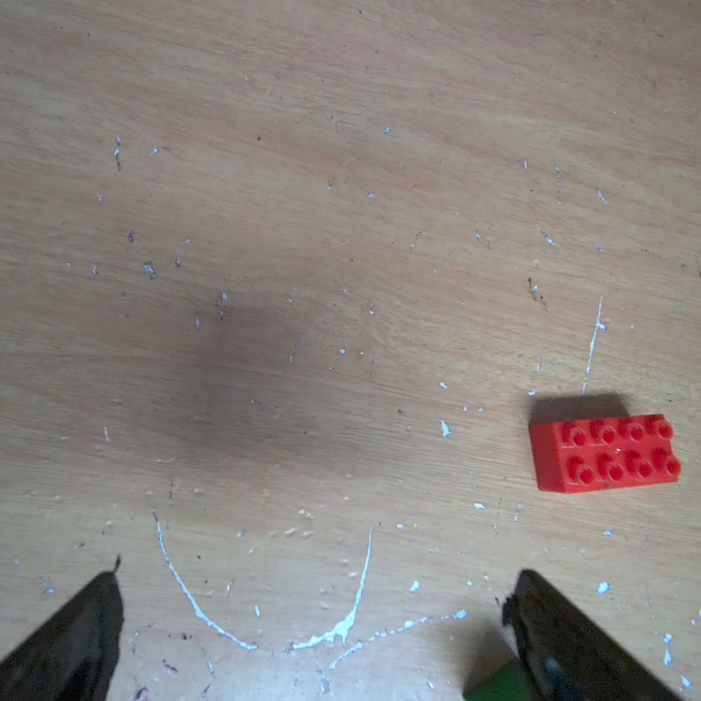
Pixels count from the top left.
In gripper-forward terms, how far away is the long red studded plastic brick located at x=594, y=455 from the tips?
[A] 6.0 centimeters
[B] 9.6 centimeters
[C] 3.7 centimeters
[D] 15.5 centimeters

[B]

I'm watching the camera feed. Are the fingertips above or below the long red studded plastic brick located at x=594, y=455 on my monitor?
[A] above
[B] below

[B]

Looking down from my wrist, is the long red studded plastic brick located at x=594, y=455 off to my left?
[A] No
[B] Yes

[A]

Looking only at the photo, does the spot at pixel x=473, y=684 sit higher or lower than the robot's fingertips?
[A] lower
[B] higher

[A]

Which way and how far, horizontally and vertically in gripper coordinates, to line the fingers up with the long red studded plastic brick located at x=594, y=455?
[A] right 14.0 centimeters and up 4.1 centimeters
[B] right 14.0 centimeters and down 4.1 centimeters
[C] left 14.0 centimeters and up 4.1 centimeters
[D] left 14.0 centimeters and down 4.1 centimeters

[B]

